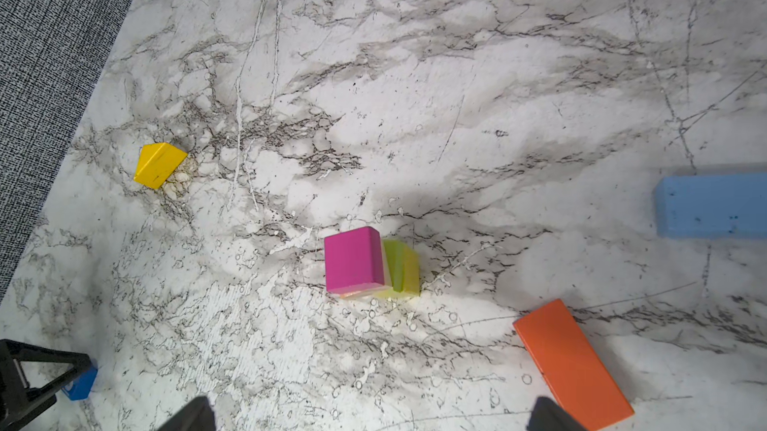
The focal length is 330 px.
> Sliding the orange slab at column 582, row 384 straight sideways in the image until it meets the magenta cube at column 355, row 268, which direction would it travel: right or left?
left
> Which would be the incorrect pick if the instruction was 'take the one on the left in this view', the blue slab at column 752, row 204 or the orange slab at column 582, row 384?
the blue slab
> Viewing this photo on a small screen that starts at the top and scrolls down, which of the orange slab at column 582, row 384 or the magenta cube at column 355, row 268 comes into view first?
the magenta cube
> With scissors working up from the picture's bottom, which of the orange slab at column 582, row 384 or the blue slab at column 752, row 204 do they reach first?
the orange slab
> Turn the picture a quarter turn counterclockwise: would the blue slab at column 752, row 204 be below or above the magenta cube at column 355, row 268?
above
